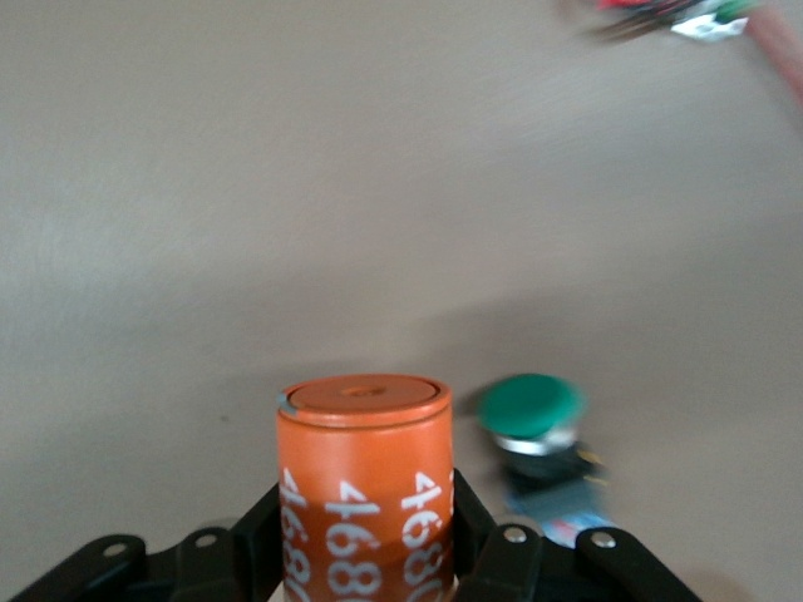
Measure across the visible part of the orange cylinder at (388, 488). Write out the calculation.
Real size ~ 4.1 cm
Endpoints: (280, 488), (452, 488)
Size in the image = 452 - 280 = 172 px
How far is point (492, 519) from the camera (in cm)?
12.3
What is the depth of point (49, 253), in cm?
18.9
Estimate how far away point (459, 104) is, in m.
0.186
